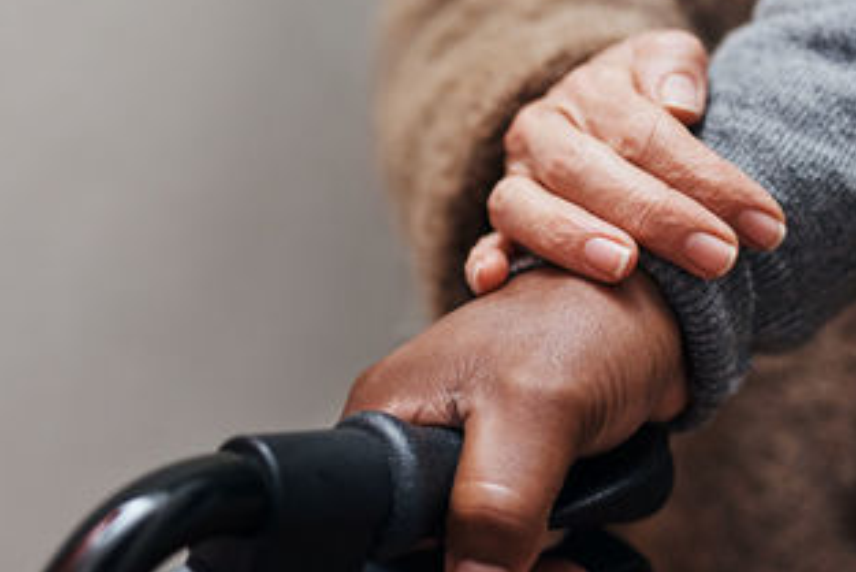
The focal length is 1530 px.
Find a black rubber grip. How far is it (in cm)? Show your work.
Position in the image: (572, 510)
Edge pixels: (392, 480), (671, 483)
Apparent span = √((671 − 392)² + (483 − 480)²) = 279 px
Real span ≈ 9.5 cm
Depth = focal length × real span / apparent span = 1530 × 9.5 / 279 = 52.1 cm
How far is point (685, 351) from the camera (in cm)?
57.6
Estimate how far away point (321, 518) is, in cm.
46.4
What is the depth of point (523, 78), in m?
0.68
